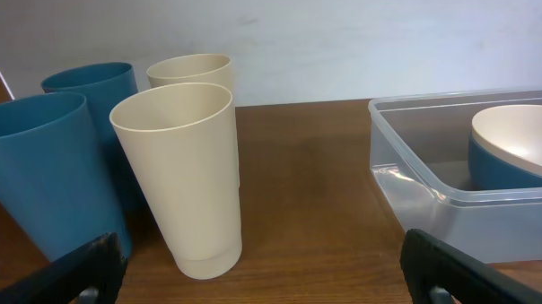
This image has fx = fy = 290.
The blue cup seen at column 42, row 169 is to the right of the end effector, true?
no

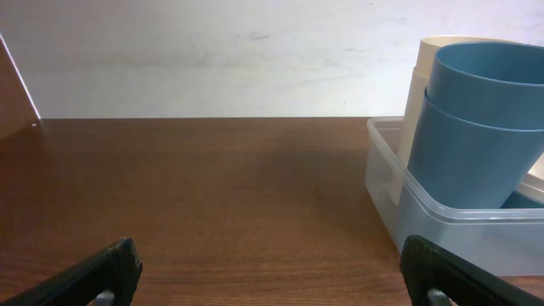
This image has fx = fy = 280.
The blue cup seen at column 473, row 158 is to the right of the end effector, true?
yes

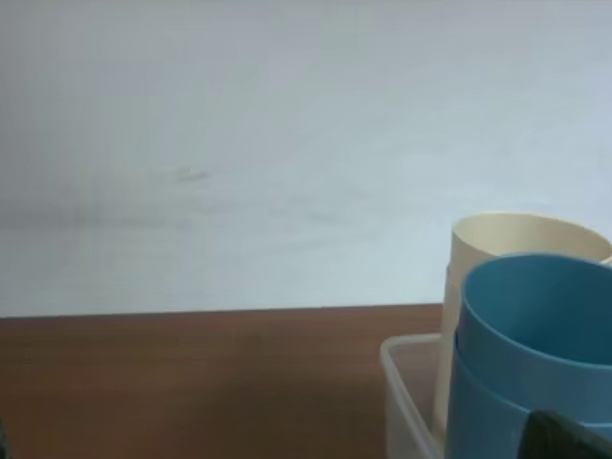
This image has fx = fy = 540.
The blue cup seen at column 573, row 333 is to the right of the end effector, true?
yes

